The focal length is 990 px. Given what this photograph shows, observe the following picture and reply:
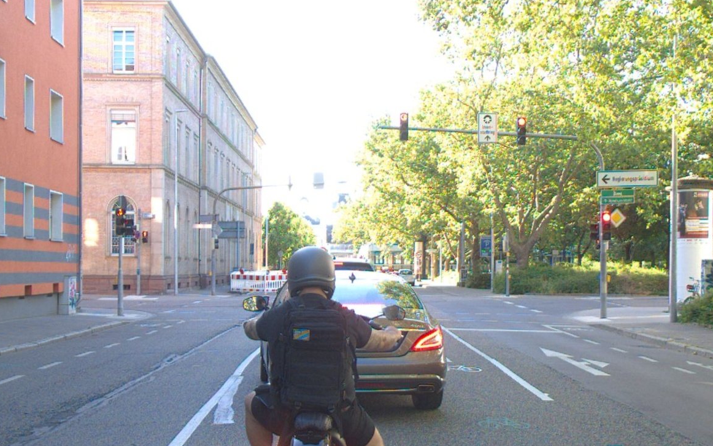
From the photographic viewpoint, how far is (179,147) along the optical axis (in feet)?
177

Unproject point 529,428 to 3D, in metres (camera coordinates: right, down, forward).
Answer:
(1.65, 1.86, 9.36)

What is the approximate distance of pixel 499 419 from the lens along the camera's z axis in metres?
9.86

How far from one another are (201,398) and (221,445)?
3.19 metres

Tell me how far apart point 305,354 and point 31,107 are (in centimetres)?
2391

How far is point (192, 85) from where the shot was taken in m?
57.4

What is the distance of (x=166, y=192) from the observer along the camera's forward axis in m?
49.4

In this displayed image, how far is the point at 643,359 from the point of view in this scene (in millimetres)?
17092

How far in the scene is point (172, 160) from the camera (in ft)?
168

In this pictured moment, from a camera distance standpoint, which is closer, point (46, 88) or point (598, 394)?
point (598, 394)

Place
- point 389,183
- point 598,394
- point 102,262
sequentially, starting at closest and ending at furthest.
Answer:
point 598,394
point 102,262
point 389,183

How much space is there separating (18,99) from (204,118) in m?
35.6

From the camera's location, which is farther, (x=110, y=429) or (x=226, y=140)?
(x=226, y=140)

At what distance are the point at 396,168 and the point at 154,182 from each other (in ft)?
106

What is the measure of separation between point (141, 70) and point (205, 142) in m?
12.7

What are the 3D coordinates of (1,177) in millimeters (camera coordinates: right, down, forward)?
(-8628, -1047, 24230)

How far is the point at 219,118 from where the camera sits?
2690 inches

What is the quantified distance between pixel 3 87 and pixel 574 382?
17.1 metres

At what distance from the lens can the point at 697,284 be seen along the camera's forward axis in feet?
90.3

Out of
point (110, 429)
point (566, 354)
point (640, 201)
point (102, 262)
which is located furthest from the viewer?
point (640, 201)

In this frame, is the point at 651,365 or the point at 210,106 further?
the point at 210,106

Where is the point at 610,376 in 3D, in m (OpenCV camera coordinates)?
(3.67, 2.11, 14.23)

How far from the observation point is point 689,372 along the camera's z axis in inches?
592
